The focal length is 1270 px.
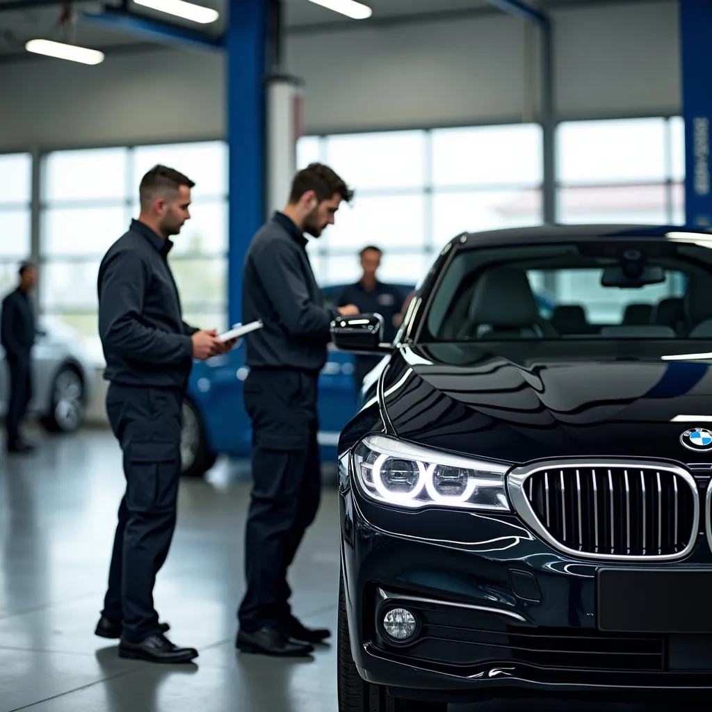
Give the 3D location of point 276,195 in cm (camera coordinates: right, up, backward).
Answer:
(-79, 159, -1259)

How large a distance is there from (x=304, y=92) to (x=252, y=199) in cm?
441

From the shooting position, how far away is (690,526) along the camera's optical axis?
2721mm

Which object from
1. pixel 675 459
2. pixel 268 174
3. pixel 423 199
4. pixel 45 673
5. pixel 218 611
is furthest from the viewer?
pixel 423 199

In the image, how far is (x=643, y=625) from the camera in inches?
106

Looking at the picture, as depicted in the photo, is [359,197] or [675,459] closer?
[675,459]

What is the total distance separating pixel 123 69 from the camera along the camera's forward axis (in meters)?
17.9

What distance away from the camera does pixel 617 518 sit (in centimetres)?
273

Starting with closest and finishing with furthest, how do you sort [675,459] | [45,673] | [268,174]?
[675,459]
[45,673]
[268,174]

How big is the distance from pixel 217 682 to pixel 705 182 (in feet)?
28.4

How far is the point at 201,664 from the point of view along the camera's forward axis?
14.5 ft

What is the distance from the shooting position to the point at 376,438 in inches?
119

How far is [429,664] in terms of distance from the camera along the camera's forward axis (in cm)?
279

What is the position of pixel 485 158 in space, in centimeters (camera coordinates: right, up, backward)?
(166, 254, -1625)

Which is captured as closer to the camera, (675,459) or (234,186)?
(675,459)

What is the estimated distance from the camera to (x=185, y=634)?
193 inches

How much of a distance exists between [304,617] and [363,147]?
12.2 m

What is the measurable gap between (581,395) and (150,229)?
6.75 ft

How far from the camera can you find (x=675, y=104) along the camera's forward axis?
49.8 feet

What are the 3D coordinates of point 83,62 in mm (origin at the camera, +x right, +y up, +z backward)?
(-3631, 3900, -16859)

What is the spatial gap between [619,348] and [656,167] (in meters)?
12.4

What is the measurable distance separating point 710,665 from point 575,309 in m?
2.06

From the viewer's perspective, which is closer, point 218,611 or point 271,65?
point 218,611
